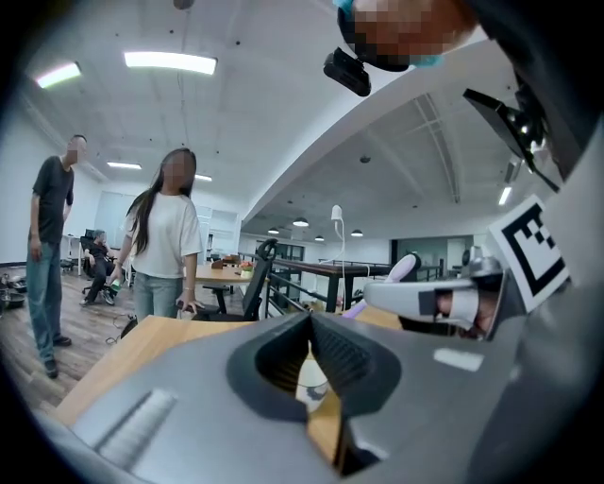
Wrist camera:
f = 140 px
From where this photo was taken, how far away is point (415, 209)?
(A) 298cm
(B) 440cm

(B)

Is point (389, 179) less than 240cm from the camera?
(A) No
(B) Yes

(A)

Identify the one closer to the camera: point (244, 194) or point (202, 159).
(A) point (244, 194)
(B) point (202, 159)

(B)

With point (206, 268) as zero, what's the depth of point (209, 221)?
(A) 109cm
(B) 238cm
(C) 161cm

(B)

